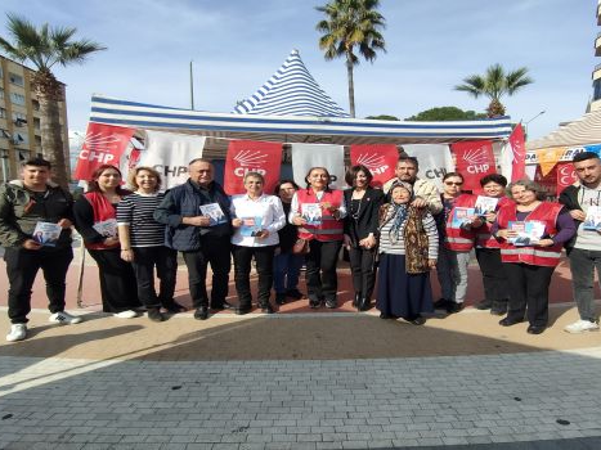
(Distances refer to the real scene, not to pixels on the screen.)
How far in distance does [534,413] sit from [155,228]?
13.3ft

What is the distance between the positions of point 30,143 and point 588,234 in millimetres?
61408

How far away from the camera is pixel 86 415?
2776 millimetres

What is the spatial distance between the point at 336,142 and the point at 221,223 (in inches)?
259

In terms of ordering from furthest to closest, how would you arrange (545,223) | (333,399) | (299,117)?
1. (299,117)
2. (545,223)
3. (333,399)

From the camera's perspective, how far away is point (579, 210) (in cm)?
395

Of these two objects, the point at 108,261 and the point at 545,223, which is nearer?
the point at 545,223

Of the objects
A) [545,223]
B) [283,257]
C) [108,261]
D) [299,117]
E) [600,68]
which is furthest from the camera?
[600,68]

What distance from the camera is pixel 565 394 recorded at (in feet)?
9.56

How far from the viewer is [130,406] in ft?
9.42

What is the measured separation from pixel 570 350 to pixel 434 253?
1.59 metres

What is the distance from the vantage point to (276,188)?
6341mm

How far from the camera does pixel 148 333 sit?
4359mm

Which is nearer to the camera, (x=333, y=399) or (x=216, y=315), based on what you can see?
(x=333, y=399)

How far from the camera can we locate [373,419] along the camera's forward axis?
8.70 feet

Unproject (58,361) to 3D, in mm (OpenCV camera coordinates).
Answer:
(-2264, 1285, 3684)

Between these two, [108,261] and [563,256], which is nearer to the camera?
[108,261]

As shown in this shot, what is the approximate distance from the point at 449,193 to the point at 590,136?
494 cm

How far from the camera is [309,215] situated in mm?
4792

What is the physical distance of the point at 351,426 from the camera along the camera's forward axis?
258cm

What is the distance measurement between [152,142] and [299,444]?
5.60 metres

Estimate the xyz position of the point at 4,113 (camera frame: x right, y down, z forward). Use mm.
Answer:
(-35598, -13414, 47533)

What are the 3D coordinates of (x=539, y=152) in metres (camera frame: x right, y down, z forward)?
(5.20, -1.58, 8.18)
